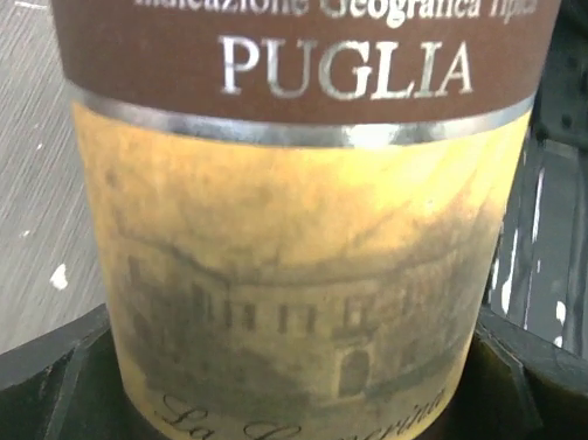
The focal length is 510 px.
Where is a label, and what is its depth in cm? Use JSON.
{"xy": [263, 35], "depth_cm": 5.3}
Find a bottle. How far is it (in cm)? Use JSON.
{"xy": [304, 79], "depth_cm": 5.4}
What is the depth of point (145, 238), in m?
0.068
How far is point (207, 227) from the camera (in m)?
0.064
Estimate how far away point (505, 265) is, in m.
0.254
